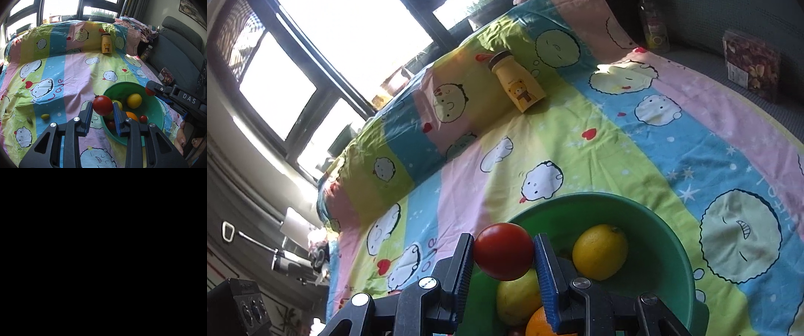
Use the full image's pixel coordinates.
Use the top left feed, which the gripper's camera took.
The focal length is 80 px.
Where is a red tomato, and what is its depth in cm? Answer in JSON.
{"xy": [102, 105], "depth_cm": 11.5}
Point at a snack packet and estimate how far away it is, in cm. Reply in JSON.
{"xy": [166, 76], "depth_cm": 44.8}
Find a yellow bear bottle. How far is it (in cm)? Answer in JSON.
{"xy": [106, 43], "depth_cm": 45.2}
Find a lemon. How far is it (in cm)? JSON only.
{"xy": [134, 101], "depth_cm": 24.9}
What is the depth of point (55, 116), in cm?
20.3
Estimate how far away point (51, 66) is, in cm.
33.4
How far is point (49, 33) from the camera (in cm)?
33.2
